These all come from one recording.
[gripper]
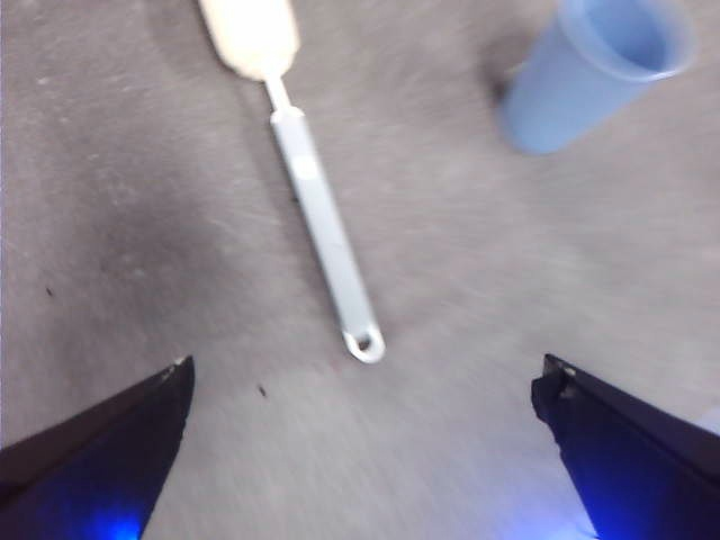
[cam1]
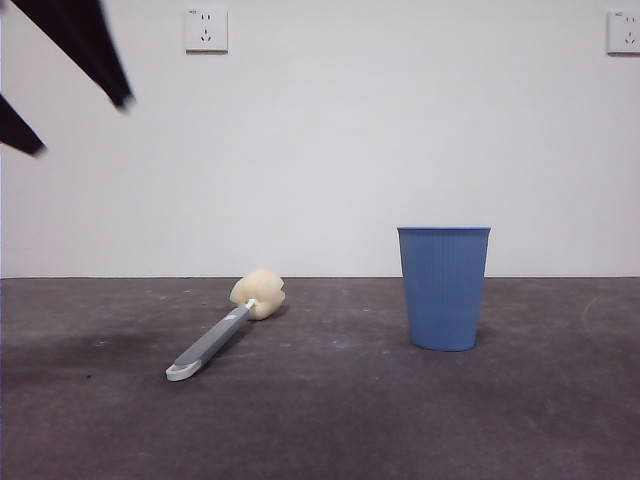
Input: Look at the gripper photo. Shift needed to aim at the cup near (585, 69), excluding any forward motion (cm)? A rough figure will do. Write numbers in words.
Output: Right by thirteen centimetres / up by eight centimetres.
